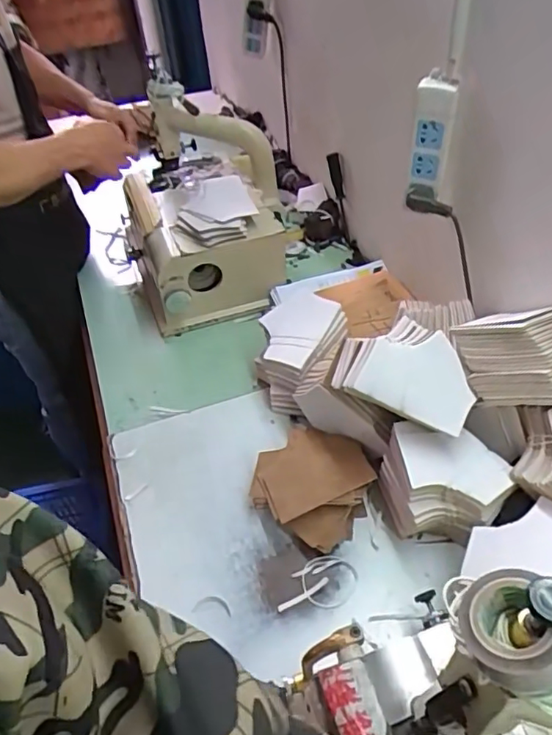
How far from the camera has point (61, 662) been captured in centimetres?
28.0

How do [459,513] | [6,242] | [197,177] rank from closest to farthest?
[459,513] → [6,242] → [197,177]

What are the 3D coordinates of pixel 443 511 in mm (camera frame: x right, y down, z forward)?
(188, 162, 629)

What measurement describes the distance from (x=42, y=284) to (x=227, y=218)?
0.379m

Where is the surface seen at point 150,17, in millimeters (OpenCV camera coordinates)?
(-519, -1451, 2329)

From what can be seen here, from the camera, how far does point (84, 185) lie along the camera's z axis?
91.3cm

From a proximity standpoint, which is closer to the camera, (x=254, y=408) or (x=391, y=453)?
(x=391, y=453)

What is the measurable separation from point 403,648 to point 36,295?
0.854m

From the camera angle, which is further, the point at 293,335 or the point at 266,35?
the point at 266,35

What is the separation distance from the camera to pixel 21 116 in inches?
34.80

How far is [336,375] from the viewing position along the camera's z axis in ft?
2.247

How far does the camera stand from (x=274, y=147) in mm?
1325

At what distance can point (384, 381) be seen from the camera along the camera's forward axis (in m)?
0.624

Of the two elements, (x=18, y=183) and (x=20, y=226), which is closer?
(x=18, y=183)

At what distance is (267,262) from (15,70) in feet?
1.619

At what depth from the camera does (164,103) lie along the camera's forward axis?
0.925 meters

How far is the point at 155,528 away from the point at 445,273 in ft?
2.802

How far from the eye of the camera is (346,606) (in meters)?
0.630

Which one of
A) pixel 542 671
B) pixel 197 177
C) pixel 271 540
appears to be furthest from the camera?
pixel 197 177

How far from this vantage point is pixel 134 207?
1.012 m

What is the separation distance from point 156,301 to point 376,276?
399 millimetres

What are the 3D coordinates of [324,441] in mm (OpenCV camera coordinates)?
(65, 98, 743)

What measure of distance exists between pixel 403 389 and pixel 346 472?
0.137 m
